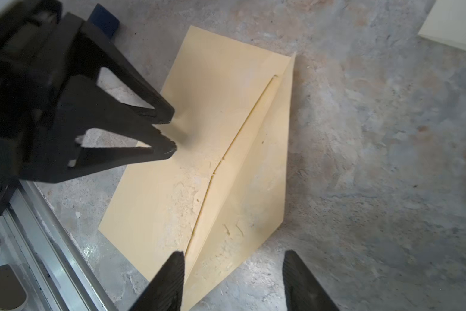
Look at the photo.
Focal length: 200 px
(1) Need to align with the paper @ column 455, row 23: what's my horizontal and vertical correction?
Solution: right 151mm, then up 96mm
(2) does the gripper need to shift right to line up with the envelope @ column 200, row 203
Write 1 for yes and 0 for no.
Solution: 0
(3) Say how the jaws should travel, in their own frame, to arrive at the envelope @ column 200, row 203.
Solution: left 23mm, then down 34mm, then forward 77mm
